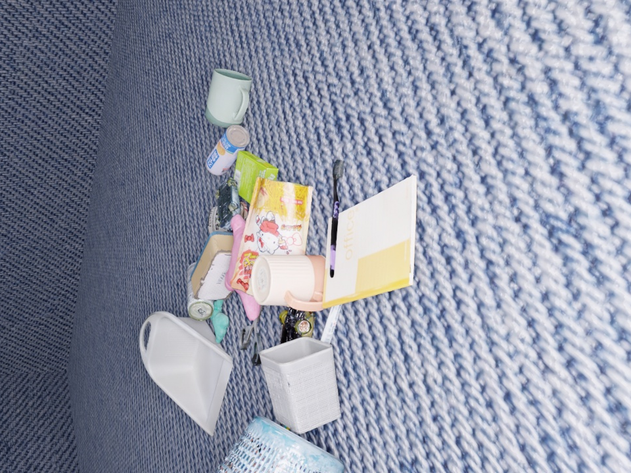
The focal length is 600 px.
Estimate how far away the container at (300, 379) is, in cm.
90.8
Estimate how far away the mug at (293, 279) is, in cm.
93.9
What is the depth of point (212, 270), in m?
1.23
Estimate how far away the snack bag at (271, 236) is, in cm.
103.5
